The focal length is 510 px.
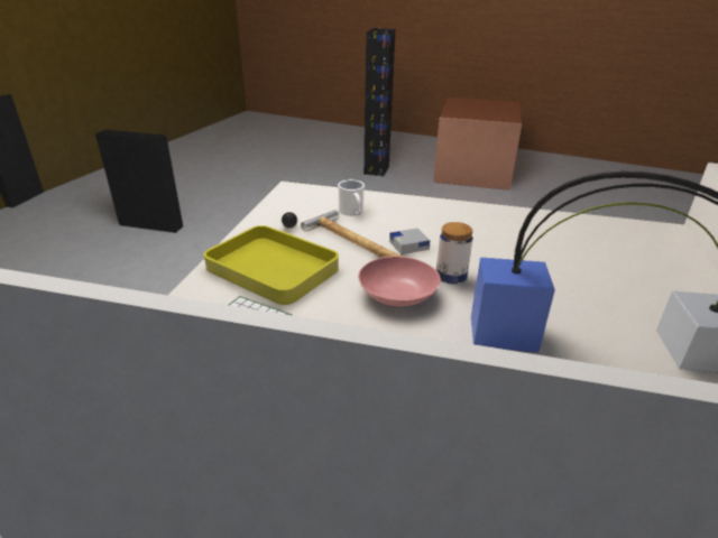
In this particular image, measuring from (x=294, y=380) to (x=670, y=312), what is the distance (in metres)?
0.796

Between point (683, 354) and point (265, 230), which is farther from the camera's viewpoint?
point (265, 230)

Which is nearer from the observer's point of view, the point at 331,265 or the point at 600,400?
the point at 600,400

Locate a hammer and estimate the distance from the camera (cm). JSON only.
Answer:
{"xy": [344, 233], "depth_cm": 125.6}

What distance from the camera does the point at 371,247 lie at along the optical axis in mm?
1199

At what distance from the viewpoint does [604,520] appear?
0.423 meters

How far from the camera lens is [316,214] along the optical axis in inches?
54.79

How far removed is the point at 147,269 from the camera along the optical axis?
235.9cm

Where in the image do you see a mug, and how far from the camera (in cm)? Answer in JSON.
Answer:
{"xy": [350, 197], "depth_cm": 135.9}

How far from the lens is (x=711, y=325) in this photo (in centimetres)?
83.7

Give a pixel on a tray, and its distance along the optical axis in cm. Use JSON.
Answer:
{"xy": [272, 263], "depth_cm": 116.2}

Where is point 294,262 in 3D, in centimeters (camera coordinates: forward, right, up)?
(116.7, -14.8, 1.4)

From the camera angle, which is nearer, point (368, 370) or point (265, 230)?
point (368, 370)

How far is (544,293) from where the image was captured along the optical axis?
84.8cm

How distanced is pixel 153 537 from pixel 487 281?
60.7cm

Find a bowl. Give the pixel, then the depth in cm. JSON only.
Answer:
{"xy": [398, 280], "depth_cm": 110.5}

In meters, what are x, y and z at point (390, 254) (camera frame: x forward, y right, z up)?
(1.163, 0.073, 0.032)

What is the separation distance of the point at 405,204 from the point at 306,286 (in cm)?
51.5

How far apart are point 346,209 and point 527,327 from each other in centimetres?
64.7

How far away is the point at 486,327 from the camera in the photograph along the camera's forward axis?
900 millimetres

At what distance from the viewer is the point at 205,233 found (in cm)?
266.8
